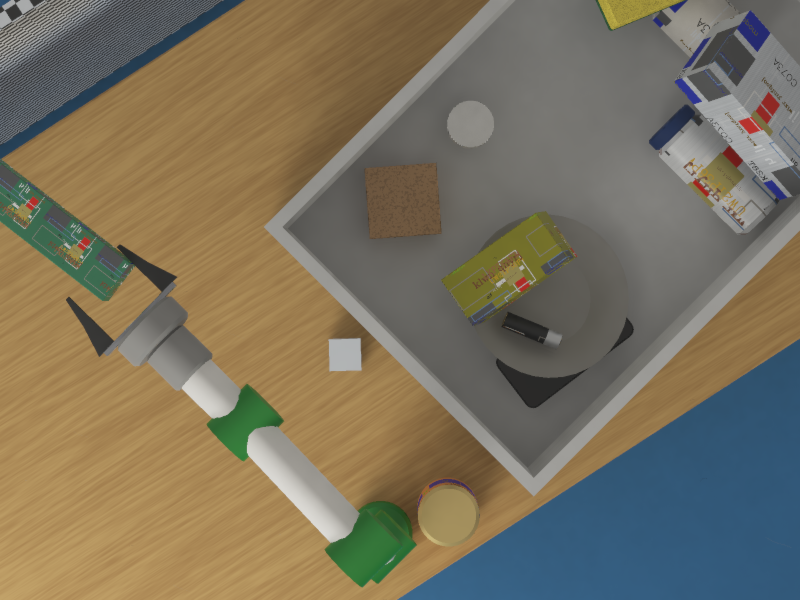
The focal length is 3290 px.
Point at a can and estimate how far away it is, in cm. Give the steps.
Pixel: (448, 512)
Endpoints: (444, 478), (452, 545)
Span in the image = sqrt((452 - 444)**2 + (545 - 478)**2) = 67 px
Actual span ~ 7.4 cm
Depth = focal length * actual span / span in the image = 3290 * 7.4 / 67 = 363.4 cm
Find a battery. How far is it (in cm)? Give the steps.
Pixel: (532, 330)
Endpoints: (504, 319), (560, 342)
Span in the image = sqrt((560 - 504)**2 + (342 - 319)**2) = 61 px
Actual span ~ 6.5 cm
Depth = focal length * actual span / span in the image = 3290 * 6.5 / 61 = 350.6 cm
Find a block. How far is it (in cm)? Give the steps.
Pixel: (345, 354)
Endpoints: (345, 338), (345, 370)
Span in the image = 370 - 338 = 32 px
Actual span ~ 3.5 cm
Depth = focal length * actual span / span in the image = 3290 * 3.5 / 32 = 359.8 cm
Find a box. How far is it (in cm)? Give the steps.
Pixel: (509, 268)
Endpoints: (458, 303), (559, 232)
Span in the image = sqrt((559 - 458)**2 + (303 - 232)**2) = 123 px
Actual span ~ 13.2 cm
Depth = focal length * actual span / span in the image = 3290 * 13.2 / 123 = 353.1 cm
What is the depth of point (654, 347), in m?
3.545
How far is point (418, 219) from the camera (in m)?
3.579
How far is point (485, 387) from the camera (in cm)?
361.5
